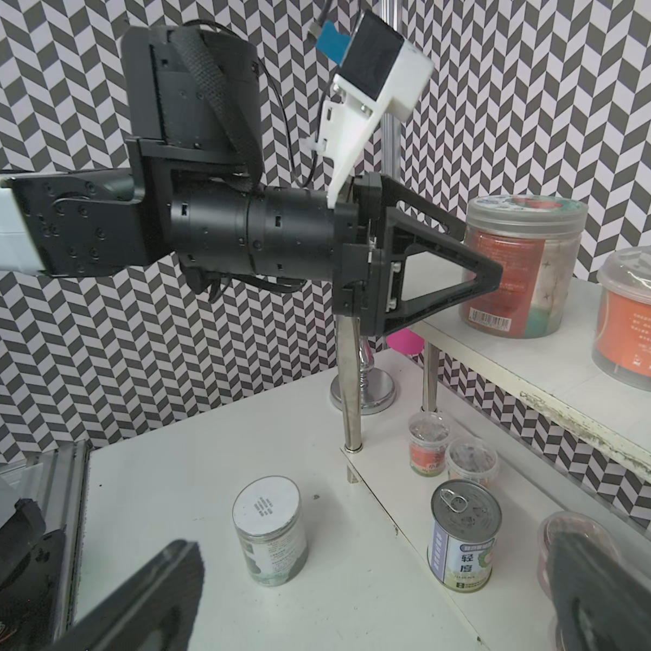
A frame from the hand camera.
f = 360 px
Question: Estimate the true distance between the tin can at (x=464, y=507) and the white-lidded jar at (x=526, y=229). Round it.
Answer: About 0.28 m.

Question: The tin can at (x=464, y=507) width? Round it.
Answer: 0.06 m or so.

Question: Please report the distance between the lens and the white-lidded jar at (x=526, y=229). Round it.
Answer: Maybe 0.24 m.

